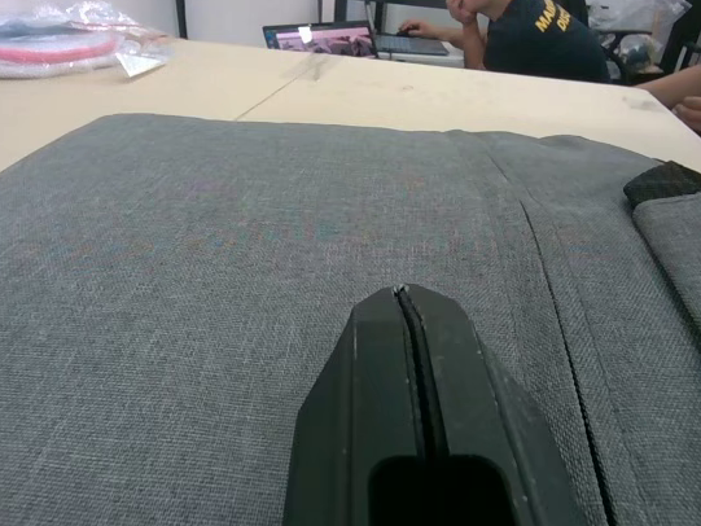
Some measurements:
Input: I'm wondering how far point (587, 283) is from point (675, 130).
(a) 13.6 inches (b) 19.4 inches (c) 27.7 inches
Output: b
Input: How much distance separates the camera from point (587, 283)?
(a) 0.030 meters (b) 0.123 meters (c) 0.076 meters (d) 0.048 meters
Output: b
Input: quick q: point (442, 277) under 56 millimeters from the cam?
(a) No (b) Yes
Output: a
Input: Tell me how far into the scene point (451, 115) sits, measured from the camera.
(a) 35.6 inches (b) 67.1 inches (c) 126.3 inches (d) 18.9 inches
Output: d
